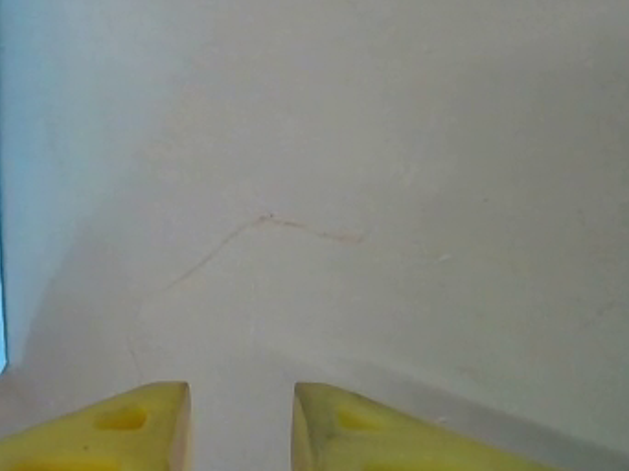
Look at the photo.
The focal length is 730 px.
Operator: If I'm looking through this camera, how far away is the spot at (x=98, y=109)? Tell me briefly.
Robot: Roughly 13.5 centimeters.
Operator: checking depth order, the spot at (x=262, y=407) or the spot at (x=56, y=232) nearer the camera? Answer in a sentence.
Robot: I'd say the spot at (x=262, y=407).
Operator: What's the z-distance of the spot at (x=552, y=398) from the camera? Tell me briefly.
Robot: Close to 9.5 centimeters.
Operator: How far is the spot at (x=125, y=424) away from the spot at (x=600, y=400)? Tell me briefly.
Robot: Around 5.5 centimeters.
Operator: closer one? the spot at (x=56, y=74) / the spot at (x=600, y=400)
Answer in a sentence.
Robot: The closer one is the spot at (x=600, y=400).
Operator: The spot at (x=56, y=232) is how far from the spot at (x=56, y=74)? Answer in a sentence.
Robot: They're about 4.2 centimeters apart.
Operator: the depth at the spot at (x=125, y=424)? Tell me briefly.
Robot: Roughly 8.1 centimeters from the viewpoint.
Operator: Find the distance between the spot at (x=98, y=109) and the spot at (x=552, y=398). Tell me briefly.
Robot: Roughly 9.2 centimeters in a straight line.
